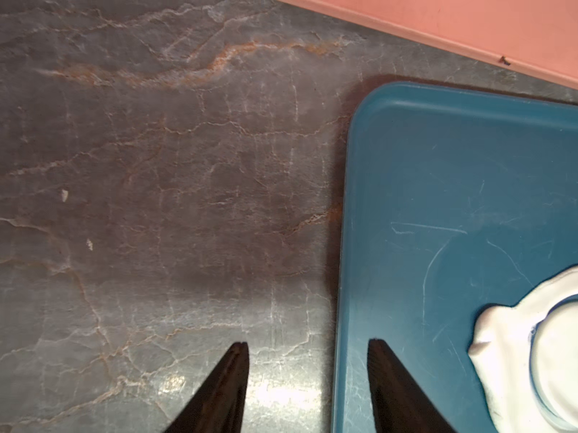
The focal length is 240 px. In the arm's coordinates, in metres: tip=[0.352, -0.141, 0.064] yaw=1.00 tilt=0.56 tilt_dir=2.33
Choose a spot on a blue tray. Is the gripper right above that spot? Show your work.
Blue tray: pixel (452, 169)
Going straight down, the gripper lands at: (296, 310)
Error right in the image ≈ 0.102 m
Error up in the image ≈ 0.082 m
Image right, in the arm's axes = (cos(yaw), sin(yaw)) = (cos(1.00), sin(1.00)) = (0.540, 0.841)
Image up, in the arm's axes = (-sin(yaw), cos(yaw)) = (-0.841, 0.540)
Move = error right × image right + error up × image up = 0.102 × (0.540, 0.841) + 0.082 × (-0.841, 0.540) = (-0.014, 0.130) m
Target = tip + move = (0.352, -0.141) + (-0.014, 0.130) = (0.338, -0.011) m
Length of the move = √((-0.014)² + 0.130²) = 0.131 m
Lined up (within 0.02 m)? 0.131 ≥ 0.02, so no
